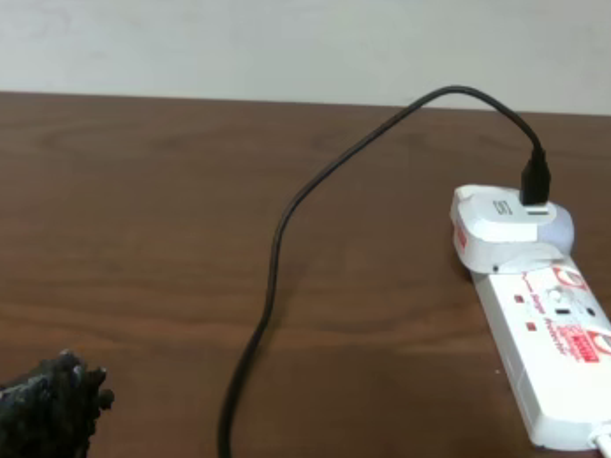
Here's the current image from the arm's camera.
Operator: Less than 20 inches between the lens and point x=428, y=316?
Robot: Yep
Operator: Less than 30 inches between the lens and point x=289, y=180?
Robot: Yep
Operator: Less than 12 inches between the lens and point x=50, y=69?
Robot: Nope
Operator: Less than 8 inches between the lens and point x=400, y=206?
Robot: Nope
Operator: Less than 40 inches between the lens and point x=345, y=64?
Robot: Yep
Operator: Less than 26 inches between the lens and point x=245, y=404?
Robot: Yep
